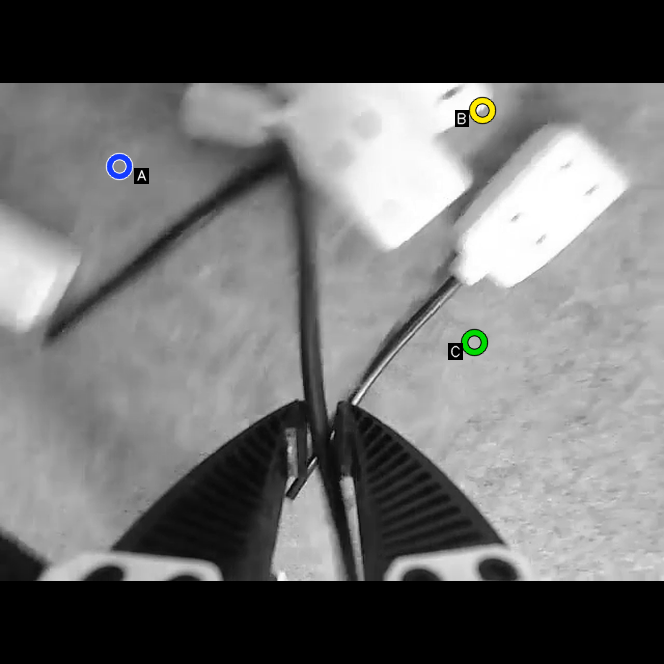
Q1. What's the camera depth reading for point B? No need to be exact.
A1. 6 inches

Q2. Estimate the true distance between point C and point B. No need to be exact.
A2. 3 inches

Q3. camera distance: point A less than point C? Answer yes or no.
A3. yes

